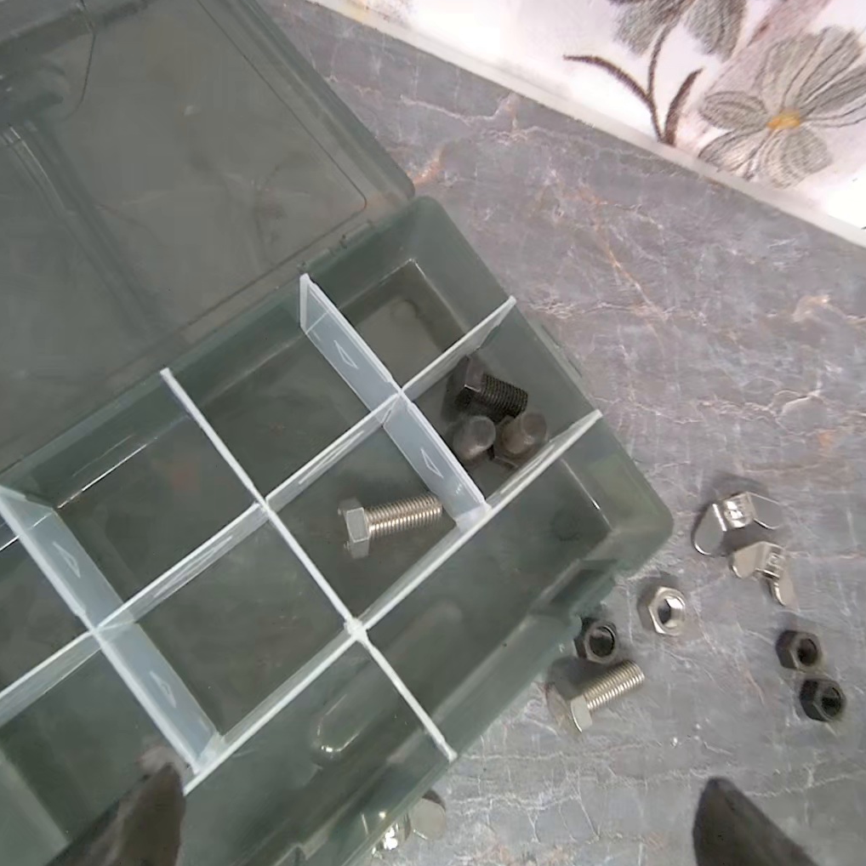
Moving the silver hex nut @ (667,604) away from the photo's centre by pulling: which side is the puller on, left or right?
Right.

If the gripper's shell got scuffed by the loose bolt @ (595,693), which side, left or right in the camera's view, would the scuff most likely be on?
Right.

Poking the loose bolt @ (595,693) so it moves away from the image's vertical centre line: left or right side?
Left.

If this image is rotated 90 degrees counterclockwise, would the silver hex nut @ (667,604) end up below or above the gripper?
Above.

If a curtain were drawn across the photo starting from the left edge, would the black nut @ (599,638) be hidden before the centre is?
No.

